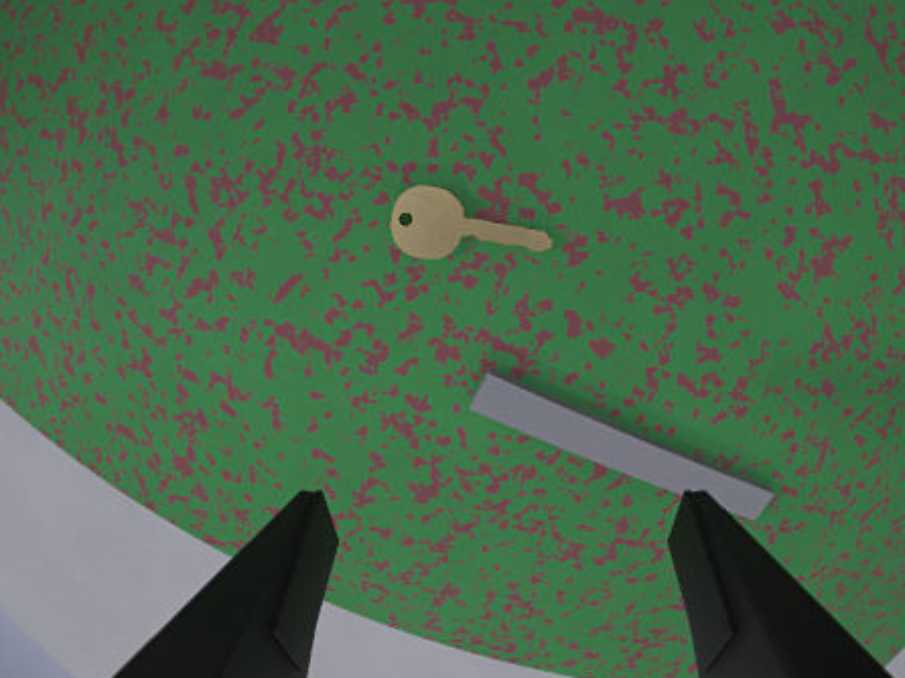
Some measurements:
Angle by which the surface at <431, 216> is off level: 0 degrees
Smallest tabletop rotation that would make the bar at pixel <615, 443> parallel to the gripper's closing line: 27 degrees
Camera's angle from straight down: 19 degrees
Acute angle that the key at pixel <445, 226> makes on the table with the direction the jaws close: 10 degrees
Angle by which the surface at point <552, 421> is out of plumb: 90 degrees
